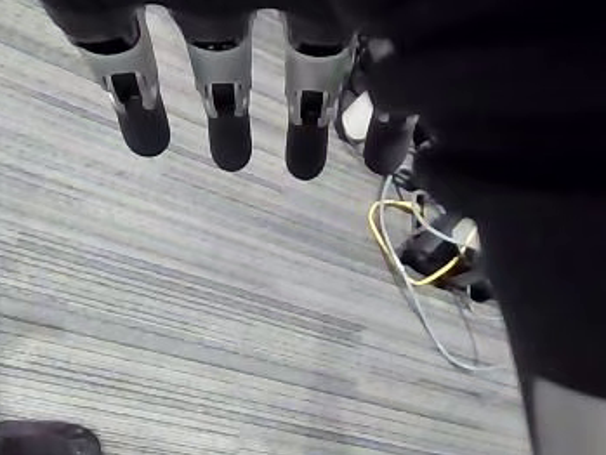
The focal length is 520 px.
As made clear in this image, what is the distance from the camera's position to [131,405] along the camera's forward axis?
21.88 inches

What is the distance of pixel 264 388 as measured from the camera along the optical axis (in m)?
0.638

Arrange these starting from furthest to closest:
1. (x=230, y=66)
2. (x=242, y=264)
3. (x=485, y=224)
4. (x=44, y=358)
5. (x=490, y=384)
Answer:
(x=490, y=384)
(x=242, y=264)
(x=44, y=358)
(x=230, y=66)
(x=485, y=224)

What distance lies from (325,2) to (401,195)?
2.638ft

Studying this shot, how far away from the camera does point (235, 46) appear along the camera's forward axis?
12.8 centimetres

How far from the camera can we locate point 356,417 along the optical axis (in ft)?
2.253

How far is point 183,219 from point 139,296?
115 millimetres

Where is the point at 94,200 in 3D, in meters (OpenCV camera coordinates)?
(-0.251, -0.032, 0.615)

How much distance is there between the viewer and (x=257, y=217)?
72.0 centimetres

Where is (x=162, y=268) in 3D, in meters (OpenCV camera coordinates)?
(-0.172, 0.050, 0.626)

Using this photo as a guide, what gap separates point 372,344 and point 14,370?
44.8cm

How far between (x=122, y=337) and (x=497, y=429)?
56.7cm

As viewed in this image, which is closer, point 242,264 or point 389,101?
point 389,101

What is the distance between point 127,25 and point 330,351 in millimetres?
640

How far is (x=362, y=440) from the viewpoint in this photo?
26.76 inches

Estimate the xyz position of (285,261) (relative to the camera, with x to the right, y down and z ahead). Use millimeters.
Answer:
(-25, 48, 717)

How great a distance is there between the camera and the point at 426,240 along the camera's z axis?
82.0 cm

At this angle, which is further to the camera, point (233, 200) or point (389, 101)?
point (233, 200)

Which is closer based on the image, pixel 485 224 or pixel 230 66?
pixel 485 224

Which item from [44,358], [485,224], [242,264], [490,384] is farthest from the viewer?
[490,384]

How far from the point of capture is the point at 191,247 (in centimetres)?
65.5

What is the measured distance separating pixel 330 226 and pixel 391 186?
15.1 cm

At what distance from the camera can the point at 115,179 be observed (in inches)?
25.08
